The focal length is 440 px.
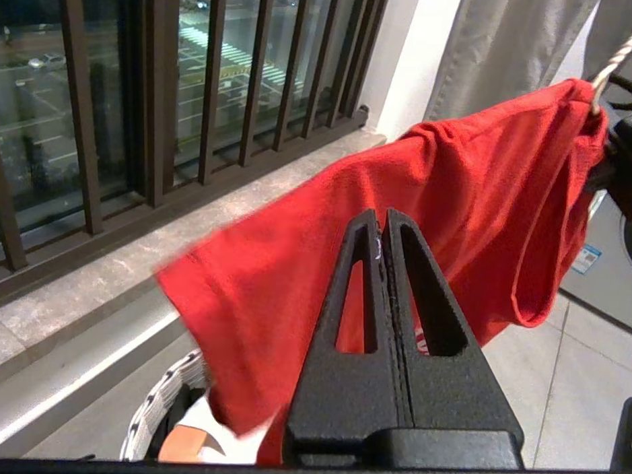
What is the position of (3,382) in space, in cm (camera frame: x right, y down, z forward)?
(-46.8, 21.9, 67.5)

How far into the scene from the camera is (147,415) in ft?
1.850

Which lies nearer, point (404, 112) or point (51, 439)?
point (51, 439)

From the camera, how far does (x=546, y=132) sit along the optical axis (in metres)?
0.259

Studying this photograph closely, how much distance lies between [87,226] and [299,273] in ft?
2.331

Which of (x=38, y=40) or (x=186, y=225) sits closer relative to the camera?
(x=38, y=40)

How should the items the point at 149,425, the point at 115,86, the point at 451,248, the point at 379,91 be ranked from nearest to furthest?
the point at 451,248 → the point at 149,425 → the point at 115,86 → the point at 379,91

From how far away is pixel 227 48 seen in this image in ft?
2.914

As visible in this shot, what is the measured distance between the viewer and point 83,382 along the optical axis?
0.802 m

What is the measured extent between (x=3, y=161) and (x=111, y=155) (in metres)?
0.186

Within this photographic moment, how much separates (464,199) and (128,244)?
766 mm

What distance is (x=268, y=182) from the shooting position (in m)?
1.113

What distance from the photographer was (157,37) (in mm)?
709

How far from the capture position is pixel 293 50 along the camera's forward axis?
3.458ft

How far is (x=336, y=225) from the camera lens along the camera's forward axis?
0.180 meters

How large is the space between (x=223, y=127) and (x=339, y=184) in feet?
2.893

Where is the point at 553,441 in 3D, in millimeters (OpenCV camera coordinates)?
(597, 513, 1046)

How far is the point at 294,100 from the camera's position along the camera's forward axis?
1187 millimetres

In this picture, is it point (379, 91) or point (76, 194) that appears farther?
point (379, 91)

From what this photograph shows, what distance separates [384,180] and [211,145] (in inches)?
31.49

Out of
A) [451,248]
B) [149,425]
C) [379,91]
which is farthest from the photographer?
[379,91]

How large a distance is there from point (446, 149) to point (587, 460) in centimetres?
119.9

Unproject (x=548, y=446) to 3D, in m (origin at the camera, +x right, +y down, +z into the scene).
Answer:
(0.578, 0.518, 1.033)
